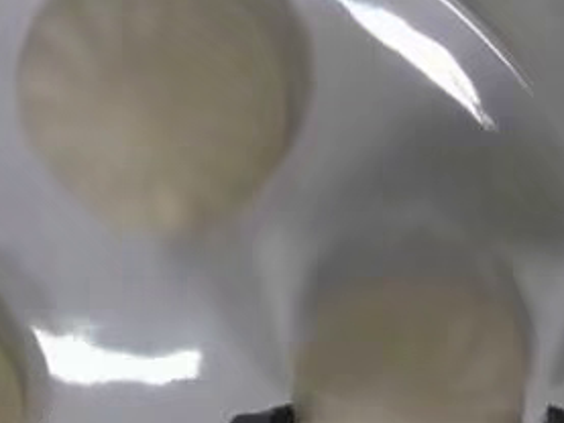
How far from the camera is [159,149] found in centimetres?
21.9

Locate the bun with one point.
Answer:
(410,371)

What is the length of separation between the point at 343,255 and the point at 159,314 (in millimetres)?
67

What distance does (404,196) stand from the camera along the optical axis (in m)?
0.237

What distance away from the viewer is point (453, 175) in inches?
9.19

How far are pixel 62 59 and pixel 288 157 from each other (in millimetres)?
75

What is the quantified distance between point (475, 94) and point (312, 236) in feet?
0.247

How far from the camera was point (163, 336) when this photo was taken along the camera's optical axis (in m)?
0.241

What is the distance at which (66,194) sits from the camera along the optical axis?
23.9 centimetres

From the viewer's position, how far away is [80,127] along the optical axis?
0.721 feet

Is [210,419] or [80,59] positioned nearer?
[80,59]

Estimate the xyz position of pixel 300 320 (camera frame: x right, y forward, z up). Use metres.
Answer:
(0.007, 0.241, -0.039)

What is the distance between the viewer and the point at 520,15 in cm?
24.0

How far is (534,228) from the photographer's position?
0.231m

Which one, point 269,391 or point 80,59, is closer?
point 80,59

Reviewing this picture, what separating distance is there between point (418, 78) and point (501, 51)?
0.029 metres

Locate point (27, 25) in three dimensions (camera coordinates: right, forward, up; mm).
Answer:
(-78, 229, 58)
